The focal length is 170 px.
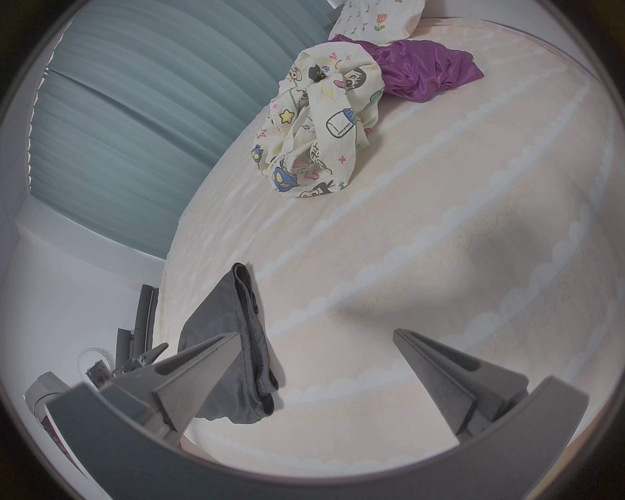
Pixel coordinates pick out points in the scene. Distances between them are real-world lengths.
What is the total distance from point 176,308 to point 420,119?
75.8cm

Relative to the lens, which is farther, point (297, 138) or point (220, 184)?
point (220, 184)

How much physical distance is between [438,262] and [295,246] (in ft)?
0.495

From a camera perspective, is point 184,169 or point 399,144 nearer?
point 399,144

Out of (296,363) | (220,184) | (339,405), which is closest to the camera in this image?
(339,405)

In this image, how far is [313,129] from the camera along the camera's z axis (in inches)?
6.51

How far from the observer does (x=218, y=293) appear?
0.234m

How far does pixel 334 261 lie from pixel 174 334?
1.918 ft

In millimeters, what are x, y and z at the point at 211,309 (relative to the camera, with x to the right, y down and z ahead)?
(-161, 95, 238)

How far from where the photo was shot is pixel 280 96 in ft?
0.648

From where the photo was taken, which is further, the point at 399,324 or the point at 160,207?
the point at 160,207

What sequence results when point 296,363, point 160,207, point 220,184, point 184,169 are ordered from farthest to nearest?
point 160,207, point 184,169, point 220,184, point 296,363

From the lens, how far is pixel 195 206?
874 millimetres

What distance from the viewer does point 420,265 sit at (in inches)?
4.54

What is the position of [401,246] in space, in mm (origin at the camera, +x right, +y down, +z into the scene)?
(74, -3, 129)

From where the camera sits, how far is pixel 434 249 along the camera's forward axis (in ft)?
0.366

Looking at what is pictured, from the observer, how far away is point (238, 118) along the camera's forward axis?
1.069 m

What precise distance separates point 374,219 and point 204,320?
0.297 m

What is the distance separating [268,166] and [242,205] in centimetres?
11.0

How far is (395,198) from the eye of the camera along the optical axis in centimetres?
14.5

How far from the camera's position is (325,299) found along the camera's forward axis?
0.156 metres

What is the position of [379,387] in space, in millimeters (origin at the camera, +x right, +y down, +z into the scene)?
(50, 102, 99)

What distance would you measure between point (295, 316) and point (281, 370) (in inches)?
2.47
